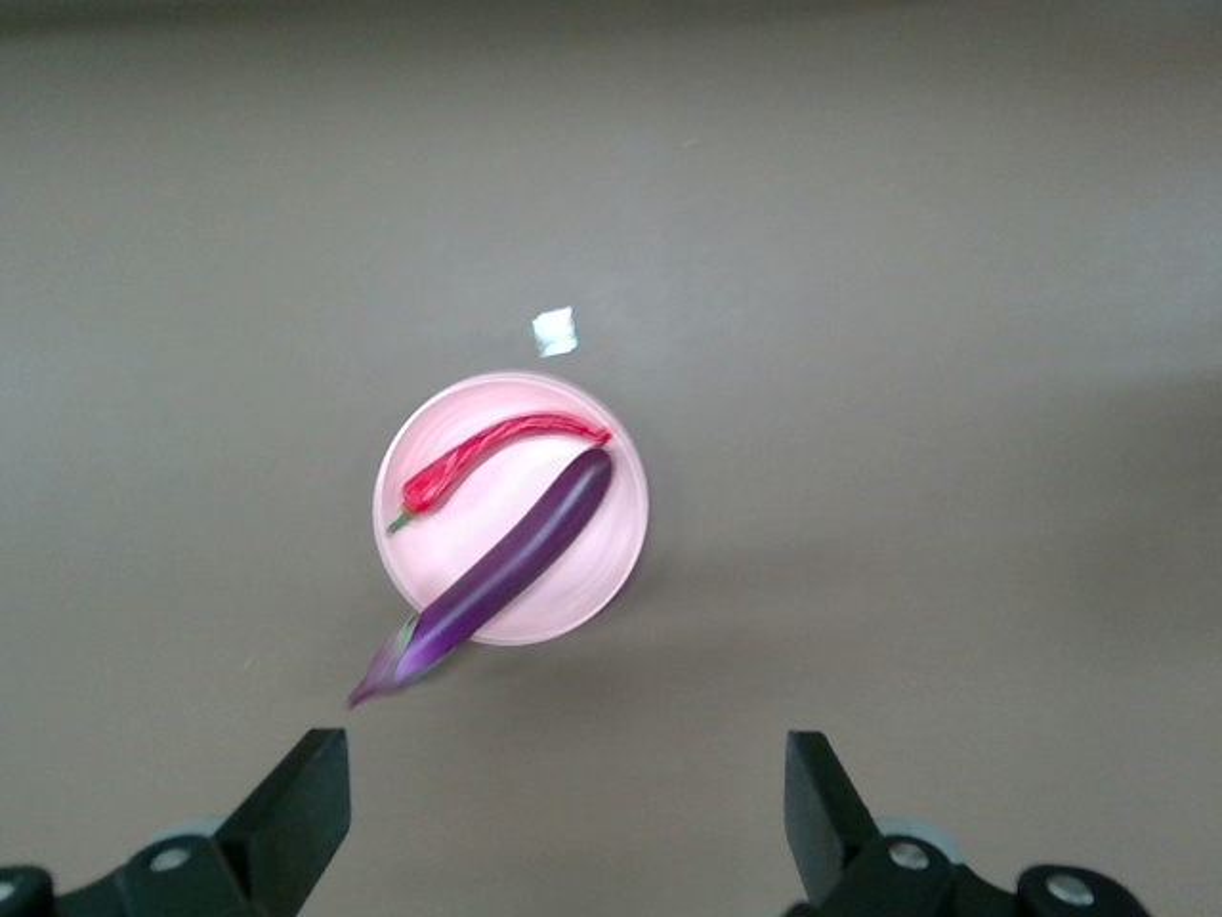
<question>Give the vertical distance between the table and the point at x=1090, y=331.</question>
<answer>0.0 in</answer>
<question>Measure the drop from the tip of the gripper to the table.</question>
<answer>15.9 in</answer>
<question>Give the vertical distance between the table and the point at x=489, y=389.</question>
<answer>0.8 in</answer>
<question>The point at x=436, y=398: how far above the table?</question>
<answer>1.1 in</answer>
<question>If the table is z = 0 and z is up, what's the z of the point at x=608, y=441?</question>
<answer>0.7 in</answer>
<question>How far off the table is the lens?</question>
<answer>22.3 in</answer>
